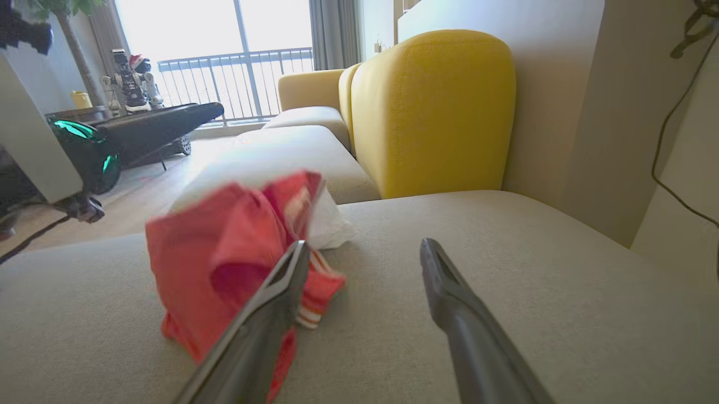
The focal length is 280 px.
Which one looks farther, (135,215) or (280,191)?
(135,215)

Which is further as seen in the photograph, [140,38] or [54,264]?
[140,38]

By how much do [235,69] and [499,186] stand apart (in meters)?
3.310

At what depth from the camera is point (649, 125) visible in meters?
0.490

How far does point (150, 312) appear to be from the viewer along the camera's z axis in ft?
0.955

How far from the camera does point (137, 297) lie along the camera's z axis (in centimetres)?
31.4

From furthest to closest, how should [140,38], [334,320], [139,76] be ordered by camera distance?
[140,38] → [139,76] → [334,320]

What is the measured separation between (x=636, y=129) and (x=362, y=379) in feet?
2.086

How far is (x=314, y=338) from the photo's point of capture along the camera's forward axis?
25.3 centimetres

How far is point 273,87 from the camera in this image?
324.2 cm

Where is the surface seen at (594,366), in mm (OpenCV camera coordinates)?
(184, 131, 210)

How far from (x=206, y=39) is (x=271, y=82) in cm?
78.0

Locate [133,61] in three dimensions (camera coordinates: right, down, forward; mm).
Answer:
(-2000, -1227, 2378)

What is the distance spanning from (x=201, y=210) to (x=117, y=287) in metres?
0.224

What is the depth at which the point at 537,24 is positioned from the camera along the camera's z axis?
55.4 cm

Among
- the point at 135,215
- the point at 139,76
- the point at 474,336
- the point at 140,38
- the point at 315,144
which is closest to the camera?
the point at 474,336

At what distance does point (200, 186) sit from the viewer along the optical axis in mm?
762

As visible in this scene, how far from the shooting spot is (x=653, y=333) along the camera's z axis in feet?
0.747

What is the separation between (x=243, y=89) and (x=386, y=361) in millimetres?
3570

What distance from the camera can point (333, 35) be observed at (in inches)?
118.00

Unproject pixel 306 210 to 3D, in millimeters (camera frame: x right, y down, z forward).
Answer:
(-55, 10, 287)

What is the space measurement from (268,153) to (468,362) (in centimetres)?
104.4

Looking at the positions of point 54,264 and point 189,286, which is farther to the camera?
point 54,264
